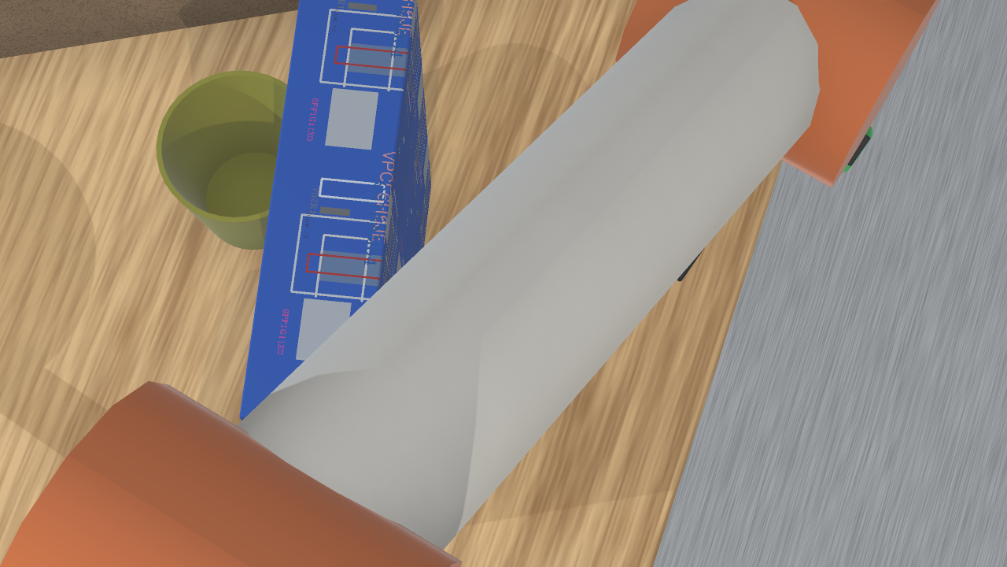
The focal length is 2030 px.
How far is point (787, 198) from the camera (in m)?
2.035
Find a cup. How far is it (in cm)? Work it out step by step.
Location: (225, 152)
Opposite edges: (205, 225), (228, 71)
Span in pixels = sqrt((228 - 205)^2 + (225 - 71)^2) = 156 px
Physical span: about 9.1 cm
Depth = focal length * physical span / span in pixels = 2030 * 9.1 / 156 = 118.4 cm
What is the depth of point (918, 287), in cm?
200.7
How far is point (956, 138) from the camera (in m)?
2.055
